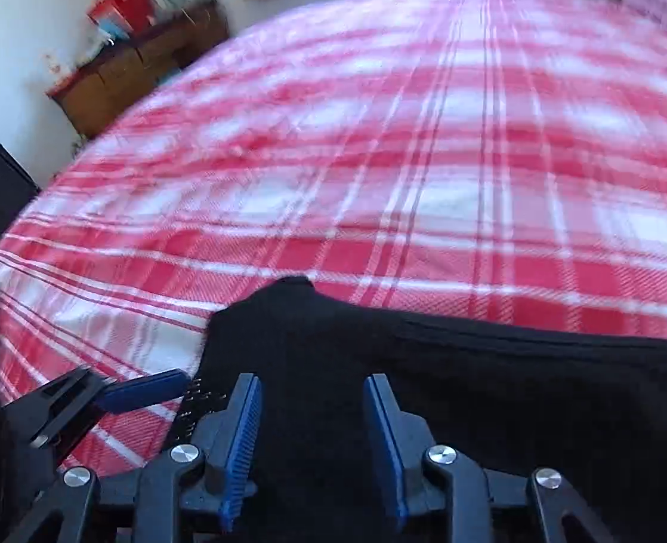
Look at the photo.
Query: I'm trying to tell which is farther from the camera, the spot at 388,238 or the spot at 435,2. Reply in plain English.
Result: When the spot at 388,238 and the spot at 435,2 are compared by camera distance, the farther is the spot at 435,2.
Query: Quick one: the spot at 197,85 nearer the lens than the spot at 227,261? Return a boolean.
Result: False
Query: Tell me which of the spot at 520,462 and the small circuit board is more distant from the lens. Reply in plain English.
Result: I can't find the small circuit board in this picture.
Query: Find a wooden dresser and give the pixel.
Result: 139,61
